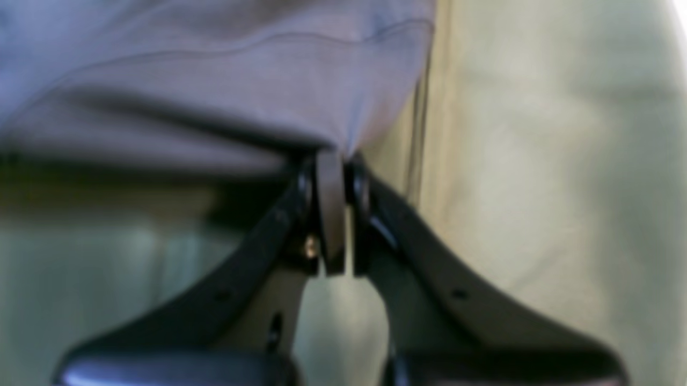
distance the spot at pixel (446,195) and the spot at pixel (665,165)
Use centimetres. No need to be exact. Return JSON.
Answer:
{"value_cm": 13}
For the log: distance between the spot at pixel (576,319) and the spot at pixel (187,253)? Use centimetres. No need to be exact. Return JSON.
Answer:
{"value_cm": 21}
Find the depth of the spot at pixel (538,256). Use centimetres. No need to be exact. Return JSON.
Answer:
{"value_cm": 16}
In the actual world, the spot at pixel (635,170) is how far from the spot at pixel (613,232)? Use centimetres. No need to be exact. Return JSON.
Answer:
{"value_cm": 4}
